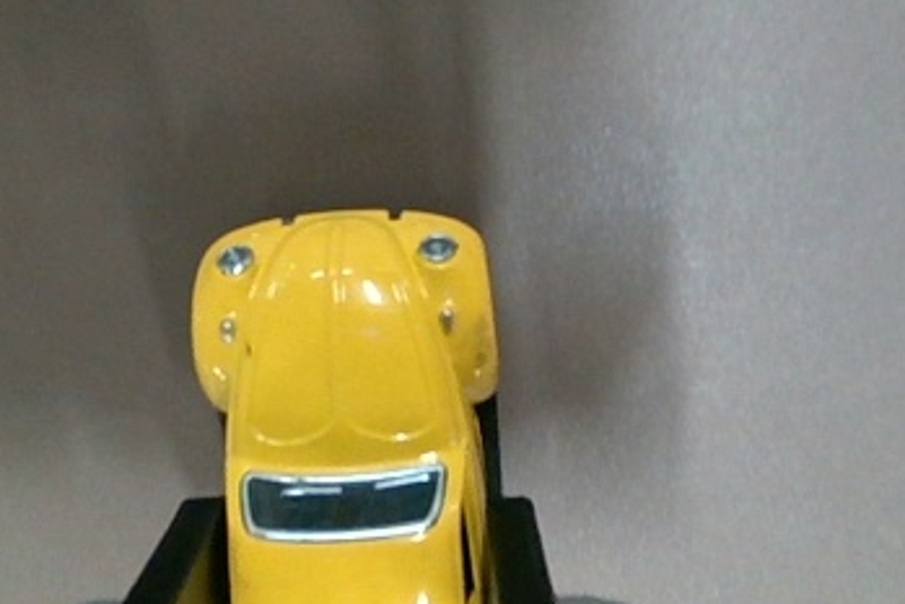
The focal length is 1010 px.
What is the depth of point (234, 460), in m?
0.135
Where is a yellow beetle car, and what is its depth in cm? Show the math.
Position in the image: (346, 517)
Opposite edges: (228, 505), (485, 503)
Apparent size = √((485 - 228)² + (505 - 503)²) = 257 px
True size ≈ 3.5 cm
Depth = focal length · true size / apparent size = 1010 · 3.5 / 257 = 13.8 cm
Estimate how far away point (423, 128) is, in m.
0.158
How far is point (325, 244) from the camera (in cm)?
14.1
